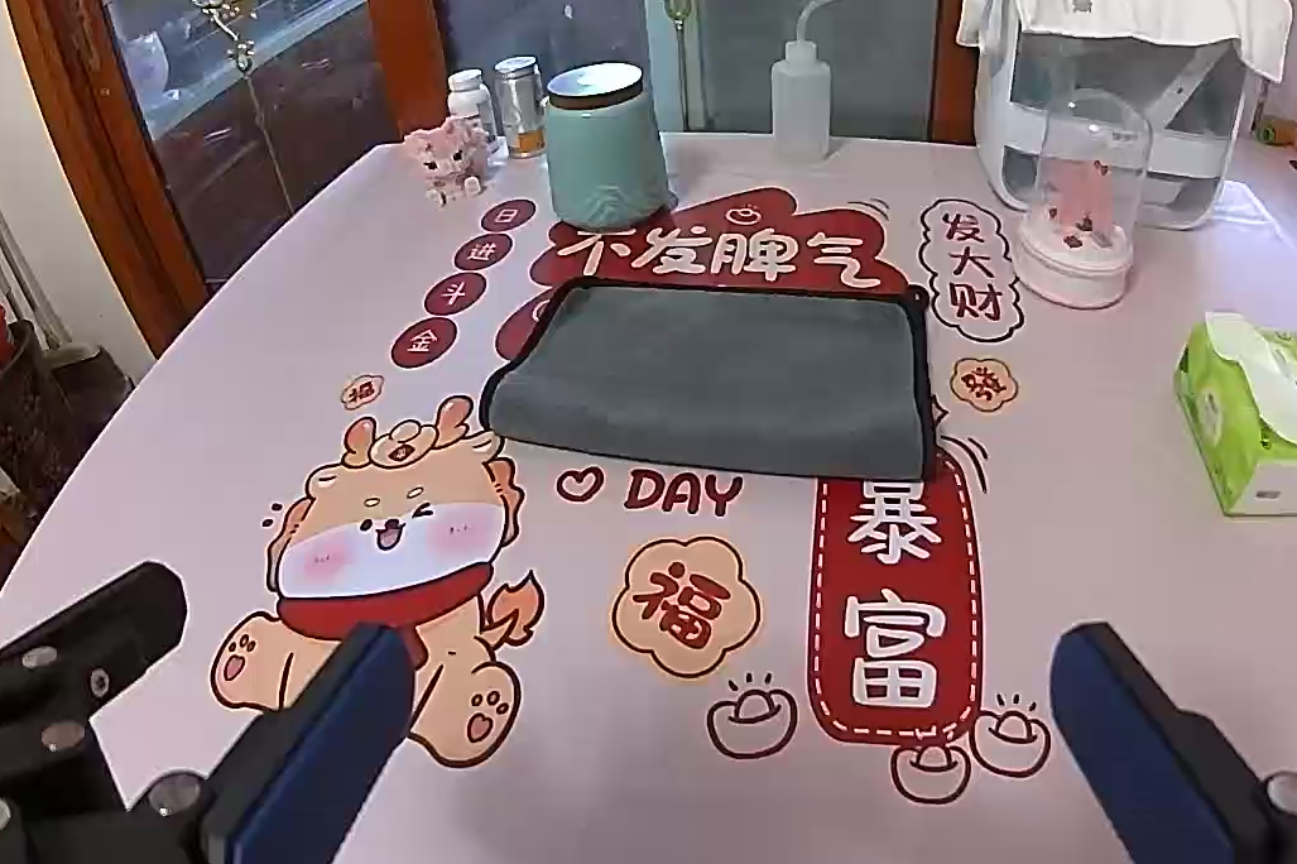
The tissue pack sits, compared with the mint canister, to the right in the photo.
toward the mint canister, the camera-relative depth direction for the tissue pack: farther
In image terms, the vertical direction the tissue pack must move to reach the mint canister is up.
